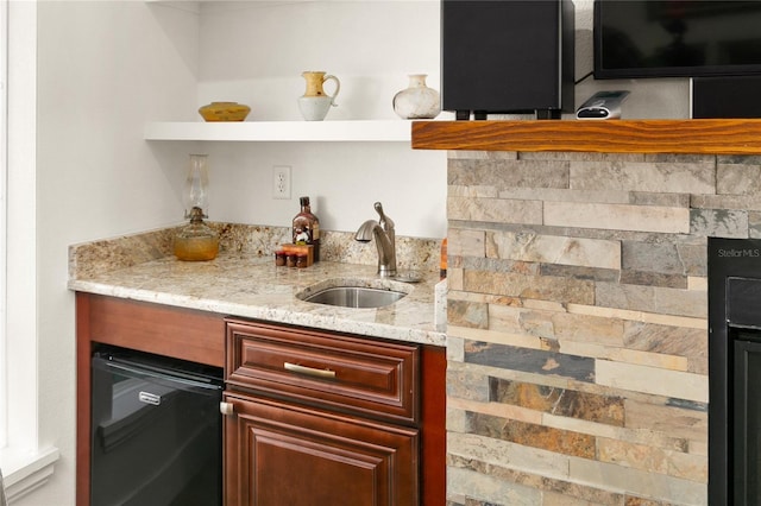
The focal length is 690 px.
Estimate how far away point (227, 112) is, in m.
2.34
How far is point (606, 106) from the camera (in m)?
1.34
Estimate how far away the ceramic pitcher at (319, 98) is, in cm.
218.4
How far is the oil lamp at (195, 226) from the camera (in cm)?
242.6
